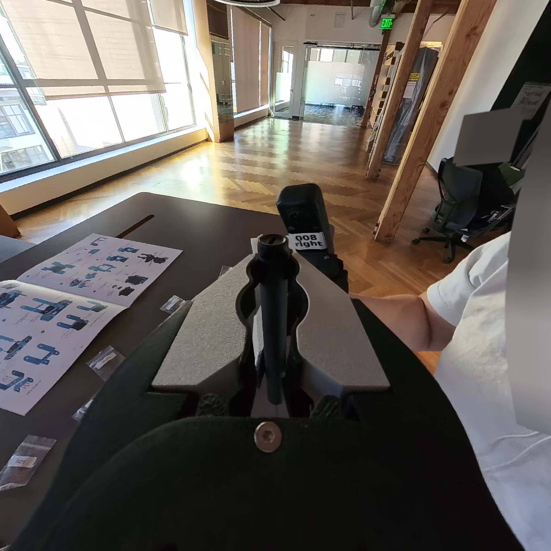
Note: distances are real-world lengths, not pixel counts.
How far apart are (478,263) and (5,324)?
2.548 ft

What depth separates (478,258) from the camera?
1.043 feet

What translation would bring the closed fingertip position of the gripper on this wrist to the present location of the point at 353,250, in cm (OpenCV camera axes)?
(86.6, -26.0, 240.5)

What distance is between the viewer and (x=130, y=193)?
3.38 metres

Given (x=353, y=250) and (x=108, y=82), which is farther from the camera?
(x=108, y=82)

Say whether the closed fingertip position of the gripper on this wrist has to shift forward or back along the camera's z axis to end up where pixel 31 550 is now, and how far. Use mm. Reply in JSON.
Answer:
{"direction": "back", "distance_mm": 114}

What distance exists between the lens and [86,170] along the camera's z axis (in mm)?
3276

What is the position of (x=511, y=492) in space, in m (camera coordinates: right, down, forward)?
(0.184, 0.169, 0.180)

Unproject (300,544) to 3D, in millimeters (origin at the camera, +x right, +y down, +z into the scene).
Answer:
(4, 43, 37)

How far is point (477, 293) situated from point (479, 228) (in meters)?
2.74

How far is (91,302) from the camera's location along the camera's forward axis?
0.47 meters

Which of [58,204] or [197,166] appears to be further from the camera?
[197,166]

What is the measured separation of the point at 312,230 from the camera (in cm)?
24.7

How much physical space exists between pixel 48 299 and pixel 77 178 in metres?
3.82

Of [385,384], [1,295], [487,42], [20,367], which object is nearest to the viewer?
[385,384]

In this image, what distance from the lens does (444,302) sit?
0.37m

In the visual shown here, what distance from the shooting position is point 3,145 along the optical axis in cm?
268.5

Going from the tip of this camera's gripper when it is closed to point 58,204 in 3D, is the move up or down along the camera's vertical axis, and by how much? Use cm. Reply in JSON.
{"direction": "up", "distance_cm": 91.7}

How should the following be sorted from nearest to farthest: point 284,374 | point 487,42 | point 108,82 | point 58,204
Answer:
point 284,374, point 58,204, point 108,82, point 487,42

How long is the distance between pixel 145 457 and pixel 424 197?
4.78 meters

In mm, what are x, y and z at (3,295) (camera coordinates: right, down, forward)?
(-541, 39, 460)

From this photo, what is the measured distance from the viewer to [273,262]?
12.2cm

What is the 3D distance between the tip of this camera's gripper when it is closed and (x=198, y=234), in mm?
597

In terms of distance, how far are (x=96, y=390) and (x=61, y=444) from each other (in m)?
0.07

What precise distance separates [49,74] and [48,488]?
4603 millimetres

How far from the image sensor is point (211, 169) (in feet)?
14.31

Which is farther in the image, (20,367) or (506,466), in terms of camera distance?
(20,367)
